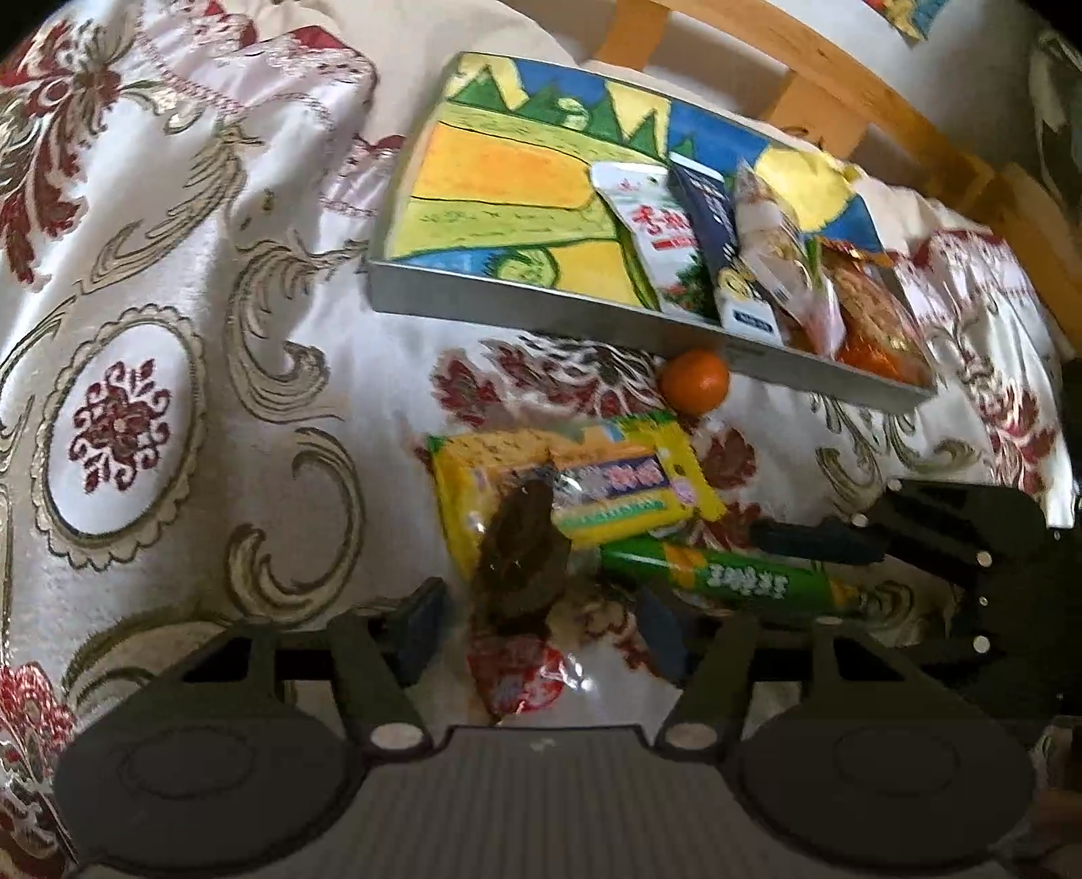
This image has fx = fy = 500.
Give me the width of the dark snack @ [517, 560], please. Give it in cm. ~2.9cm
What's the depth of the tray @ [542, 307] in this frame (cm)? ~21.7cm
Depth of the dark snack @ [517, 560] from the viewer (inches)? ~6.3in
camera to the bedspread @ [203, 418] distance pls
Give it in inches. ~5.4in
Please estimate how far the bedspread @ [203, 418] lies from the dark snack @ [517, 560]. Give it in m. ~0.115m
